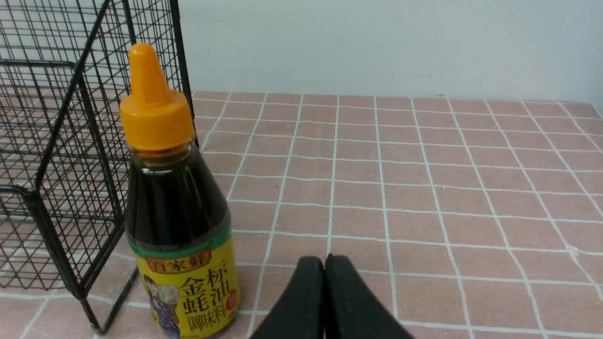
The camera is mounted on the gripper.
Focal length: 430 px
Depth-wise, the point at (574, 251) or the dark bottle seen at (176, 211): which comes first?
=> dark bottle seen at (176, 211)
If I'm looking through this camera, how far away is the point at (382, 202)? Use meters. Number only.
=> 0.397
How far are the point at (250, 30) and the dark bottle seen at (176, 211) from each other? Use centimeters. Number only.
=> 38.0
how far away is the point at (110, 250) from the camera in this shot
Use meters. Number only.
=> 0.296
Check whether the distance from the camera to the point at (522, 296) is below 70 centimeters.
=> yes
